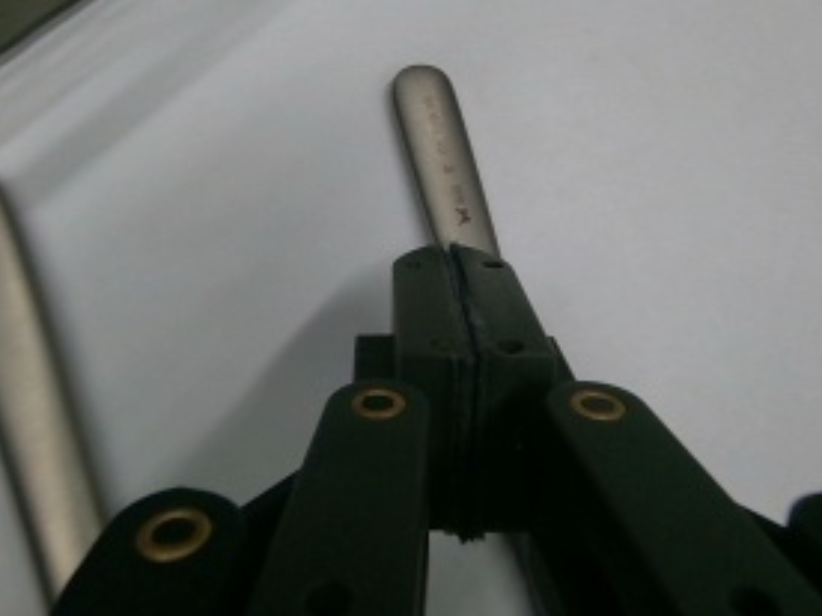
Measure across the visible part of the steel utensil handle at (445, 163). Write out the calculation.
True size ~ 1.2 cm
Opposite edges: (415, 173), (473, 156)
Apparent size = sqrt((473 - 415)**2 + (173 - 156)**2) = 60 px
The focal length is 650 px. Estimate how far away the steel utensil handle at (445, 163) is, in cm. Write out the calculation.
Depth = focal length * true size / apparent size = 650 * 1.2 / 60 = 13.0 cm
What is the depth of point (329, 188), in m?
0.128
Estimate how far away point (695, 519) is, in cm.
5.2
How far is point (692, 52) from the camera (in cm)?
14.7
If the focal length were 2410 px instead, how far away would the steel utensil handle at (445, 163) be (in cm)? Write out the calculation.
Depth = focal length * true size / apparent size = 2410 * 1.2 / 60 = 48.2 cm
